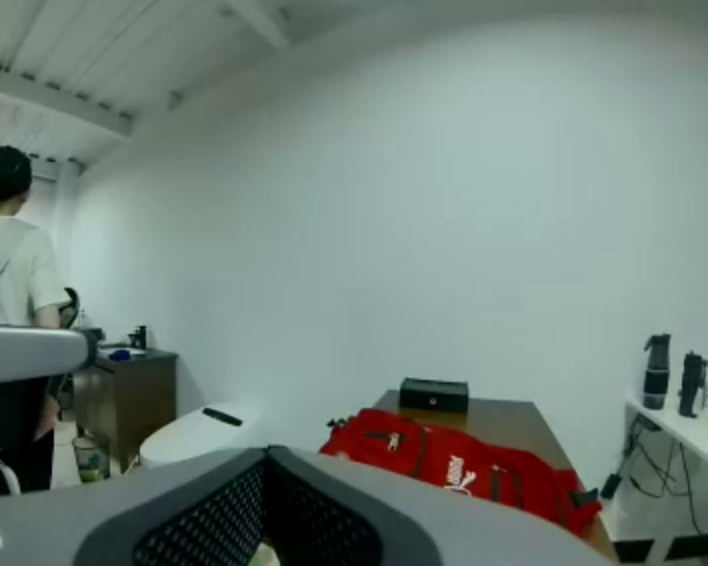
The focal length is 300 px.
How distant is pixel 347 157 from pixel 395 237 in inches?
18.37

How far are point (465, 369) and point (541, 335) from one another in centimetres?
32.4

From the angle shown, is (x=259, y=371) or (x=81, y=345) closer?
(x=81, y=345)

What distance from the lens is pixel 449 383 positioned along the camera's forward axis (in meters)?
1.168

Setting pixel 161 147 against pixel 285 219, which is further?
pixel 161 147

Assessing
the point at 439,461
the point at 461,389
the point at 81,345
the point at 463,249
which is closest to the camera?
the point at 81,345

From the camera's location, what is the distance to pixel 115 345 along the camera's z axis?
1852 millimetres

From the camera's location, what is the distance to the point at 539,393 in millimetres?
1126

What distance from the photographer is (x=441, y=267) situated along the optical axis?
1.289 metres

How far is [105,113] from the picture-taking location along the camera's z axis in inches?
74.82

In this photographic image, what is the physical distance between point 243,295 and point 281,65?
1437 millimetres

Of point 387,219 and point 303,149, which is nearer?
point 387,219

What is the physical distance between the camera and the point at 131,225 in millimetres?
2054

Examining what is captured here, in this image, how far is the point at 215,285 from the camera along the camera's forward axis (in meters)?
1.690

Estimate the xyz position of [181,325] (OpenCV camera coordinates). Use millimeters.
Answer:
(-1145, 277, 1781)

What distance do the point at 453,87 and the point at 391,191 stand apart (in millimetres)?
571

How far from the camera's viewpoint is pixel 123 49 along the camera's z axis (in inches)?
55.03

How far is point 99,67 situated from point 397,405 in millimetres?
2885

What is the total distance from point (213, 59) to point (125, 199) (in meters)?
1.407

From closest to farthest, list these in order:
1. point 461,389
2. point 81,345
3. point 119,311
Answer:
point 81,345 < point 461,389 < point 119,311

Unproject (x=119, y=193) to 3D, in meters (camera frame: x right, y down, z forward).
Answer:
(-2.081, -0.884, 2.169)

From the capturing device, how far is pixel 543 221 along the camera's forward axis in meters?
1.166

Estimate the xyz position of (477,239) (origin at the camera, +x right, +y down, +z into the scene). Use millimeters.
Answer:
(501, -178, 1248)
